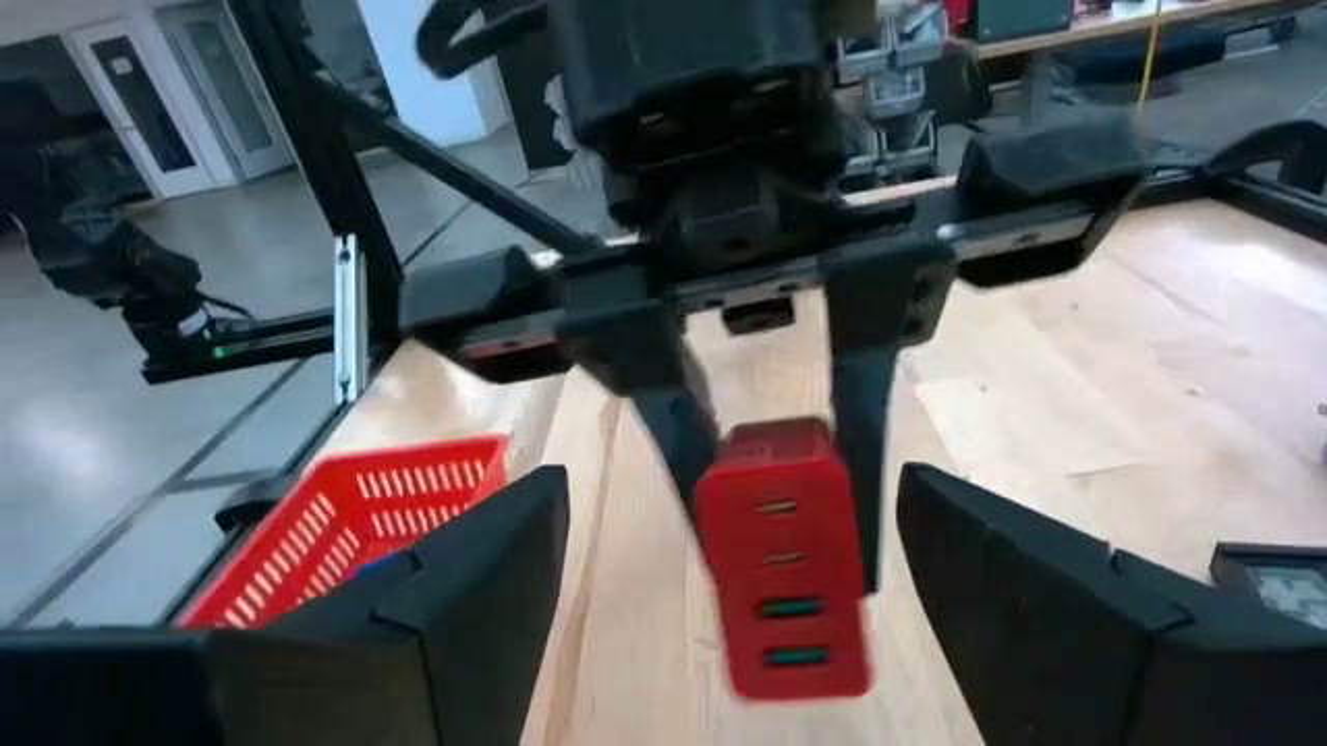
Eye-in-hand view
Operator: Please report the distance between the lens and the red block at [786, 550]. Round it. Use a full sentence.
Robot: The red block at [786, 550] lies at roughly 12 cm from the camera.
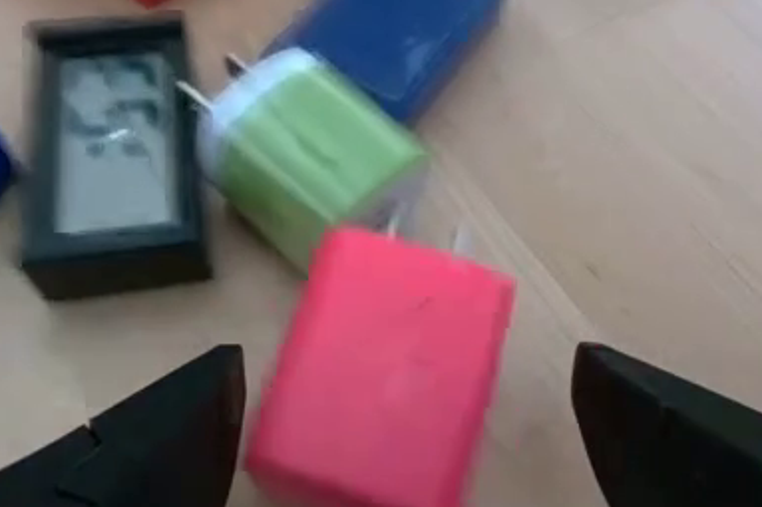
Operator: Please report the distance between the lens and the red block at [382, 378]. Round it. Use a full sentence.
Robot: The red block at [382, 378] lies at roughly 9 cm from the camera.
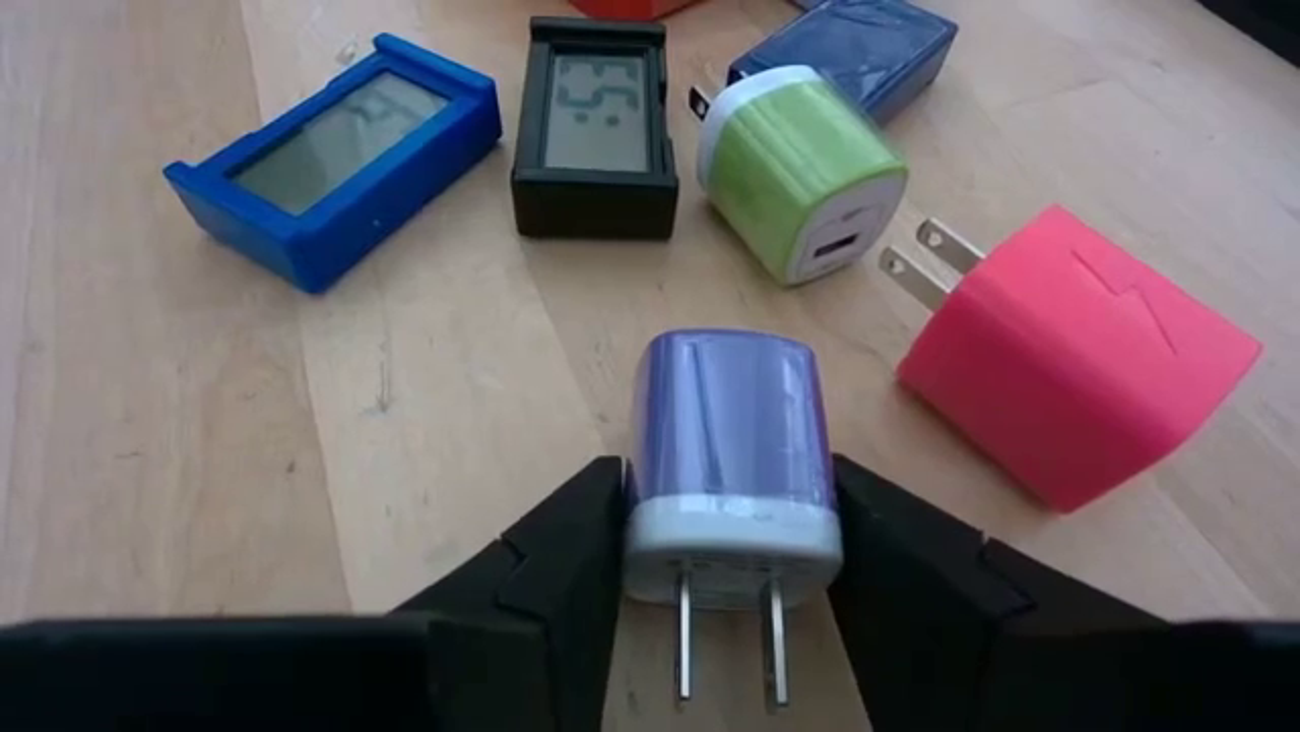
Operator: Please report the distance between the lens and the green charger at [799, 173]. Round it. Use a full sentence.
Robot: The green charger at [799, 173] lies at roughly 12 cm from the camera.
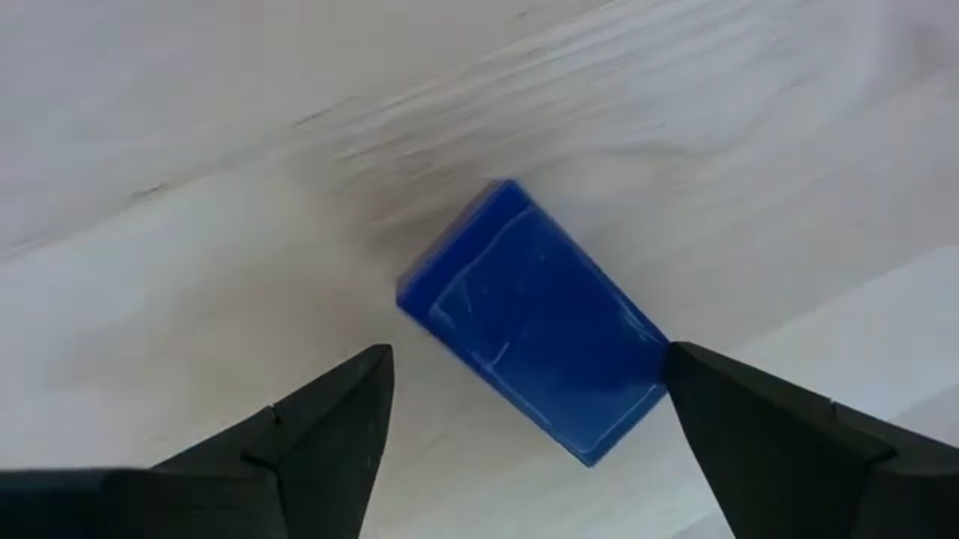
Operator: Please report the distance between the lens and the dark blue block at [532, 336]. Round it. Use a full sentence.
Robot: The dark blue block at [532, 336] lies at roughly 10 cm from the camera.
